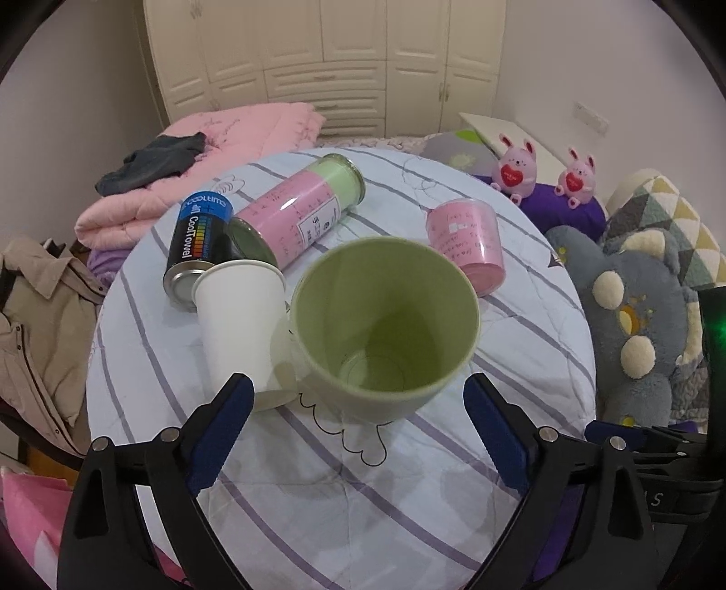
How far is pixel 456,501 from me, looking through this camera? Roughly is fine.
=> The scene depth at pixel 456,501 is 136 mm.
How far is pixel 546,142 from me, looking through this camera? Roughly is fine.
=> The scene depth at pixel 546,142 is 1069 mm.
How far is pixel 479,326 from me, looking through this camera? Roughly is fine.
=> The scene depth at pixel 479,326 is 104 mm.
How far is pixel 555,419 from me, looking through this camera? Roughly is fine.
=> The scene depth at pixel 555,419 is 161 mm.
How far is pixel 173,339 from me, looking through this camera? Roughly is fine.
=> The scene depth at pixel 173,339 is 211 mm.
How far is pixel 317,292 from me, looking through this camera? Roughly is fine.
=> The scene depth at pixel 317,292 is 131 mm.
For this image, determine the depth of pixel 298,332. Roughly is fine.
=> Pixel 298,332 has a depth from the camera of 106 mm.
